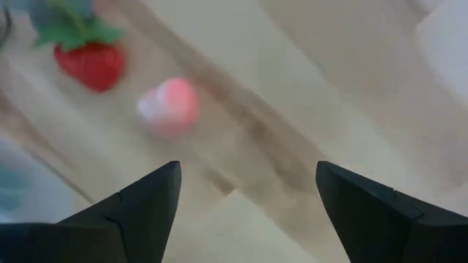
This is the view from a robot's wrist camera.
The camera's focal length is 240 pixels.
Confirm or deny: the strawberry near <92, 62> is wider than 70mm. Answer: No
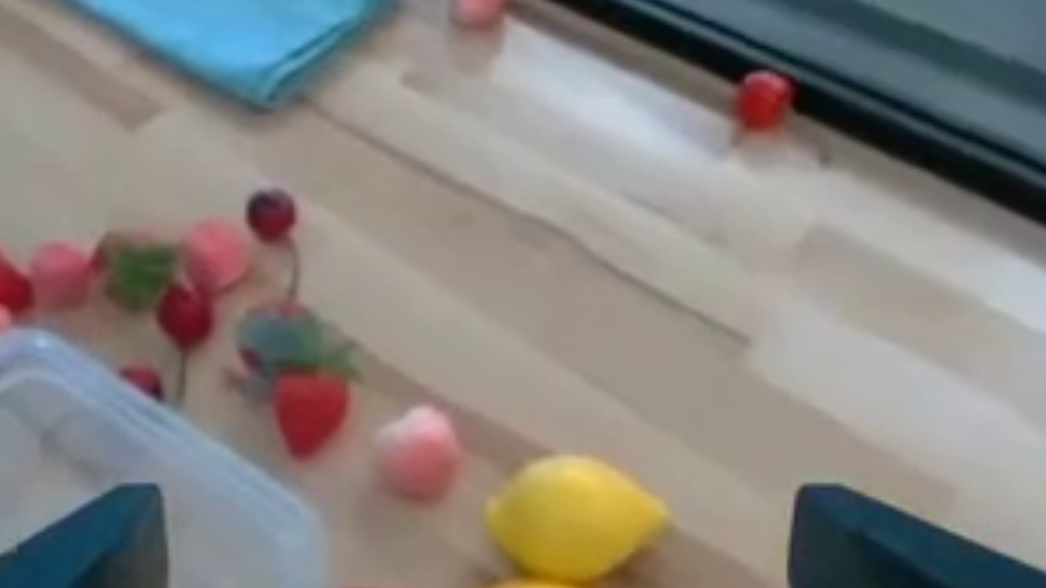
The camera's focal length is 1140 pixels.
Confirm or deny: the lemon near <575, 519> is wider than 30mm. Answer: Yes
